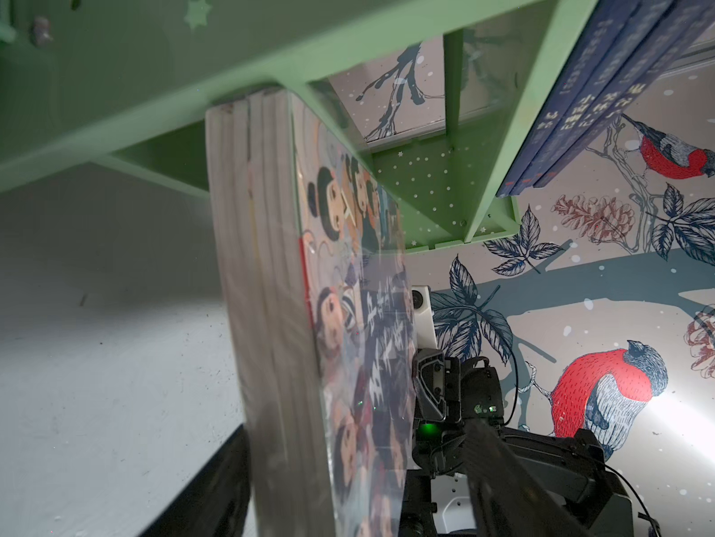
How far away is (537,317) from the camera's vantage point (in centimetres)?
74.7

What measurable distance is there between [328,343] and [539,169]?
0.18 meters

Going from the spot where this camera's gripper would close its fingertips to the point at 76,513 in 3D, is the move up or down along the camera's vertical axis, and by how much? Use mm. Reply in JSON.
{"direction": "down", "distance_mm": 86}

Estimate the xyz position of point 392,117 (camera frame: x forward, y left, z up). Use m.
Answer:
(0.811, -0.096, 0.382)

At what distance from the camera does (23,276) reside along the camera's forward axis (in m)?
0.17

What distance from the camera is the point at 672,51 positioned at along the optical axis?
91 millimetres

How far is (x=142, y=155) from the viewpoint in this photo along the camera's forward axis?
0.12 meters

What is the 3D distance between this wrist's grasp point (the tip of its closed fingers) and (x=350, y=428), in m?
0.006

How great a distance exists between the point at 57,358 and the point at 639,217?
39.08 inches

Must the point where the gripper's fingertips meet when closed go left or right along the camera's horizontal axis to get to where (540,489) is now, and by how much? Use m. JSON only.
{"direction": "right", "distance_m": 0.040}

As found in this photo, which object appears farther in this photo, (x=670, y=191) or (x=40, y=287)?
(x=670, y=191)

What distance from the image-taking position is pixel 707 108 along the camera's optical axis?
67.5 centimetres

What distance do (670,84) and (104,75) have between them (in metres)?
1.09

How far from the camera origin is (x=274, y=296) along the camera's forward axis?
0.266ft

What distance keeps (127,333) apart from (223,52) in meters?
0.22

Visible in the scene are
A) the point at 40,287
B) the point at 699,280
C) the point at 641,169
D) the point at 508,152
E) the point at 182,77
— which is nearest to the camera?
the point at 182,77

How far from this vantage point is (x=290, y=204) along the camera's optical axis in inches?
3.09

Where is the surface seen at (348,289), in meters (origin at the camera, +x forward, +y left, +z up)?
(0.115, 0.003, -0.007)

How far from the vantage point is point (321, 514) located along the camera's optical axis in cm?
8.4

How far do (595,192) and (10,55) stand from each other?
3.103 feet

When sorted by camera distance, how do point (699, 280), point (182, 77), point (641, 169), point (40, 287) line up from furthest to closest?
point (641, 169) → point (699, 280) → point (40, 287) → point (182, 77)

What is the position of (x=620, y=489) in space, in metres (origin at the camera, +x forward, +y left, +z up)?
(0.376, -0.326, -0.256)

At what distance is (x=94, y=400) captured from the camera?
0.20 metres

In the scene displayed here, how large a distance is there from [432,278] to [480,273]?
12.5cm

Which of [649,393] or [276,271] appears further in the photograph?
[649,393]

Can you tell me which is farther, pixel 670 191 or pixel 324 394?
pixel 670 191

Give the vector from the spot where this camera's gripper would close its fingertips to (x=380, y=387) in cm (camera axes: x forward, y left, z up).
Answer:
(5.6, -1.1, -0.6)
